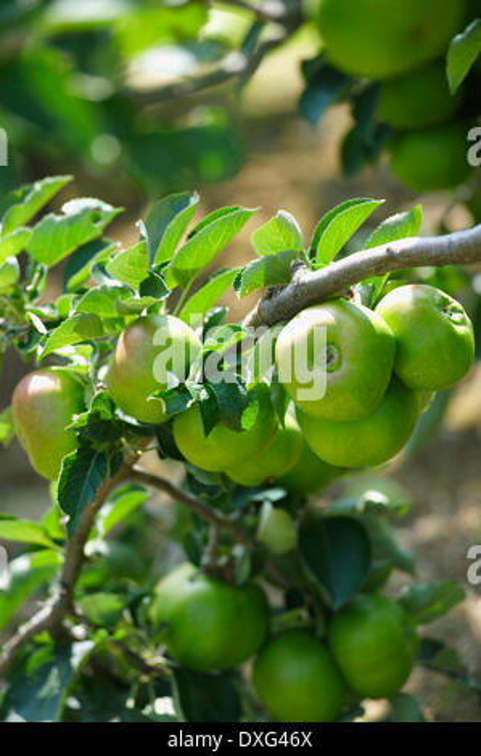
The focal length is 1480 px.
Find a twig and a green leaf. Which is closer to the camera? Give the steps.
Twig: pixel (193, 505), depth ≈ 107.4 cm
Green leaf: pixel (390, 235), depth ≈ 90.4 cm
Depths: 90.4 < 107.4
Closer: green leaf
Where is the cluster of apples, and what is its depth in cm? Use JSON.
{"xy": [312, 430], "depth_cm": 87.9}
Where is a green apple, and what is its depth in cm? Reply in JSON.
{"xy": [335, 359], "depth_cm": 83.6}
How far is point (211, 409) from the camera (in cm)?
87.5
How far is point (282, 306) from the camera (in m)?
0.890
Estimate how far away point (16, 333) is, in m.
0.999
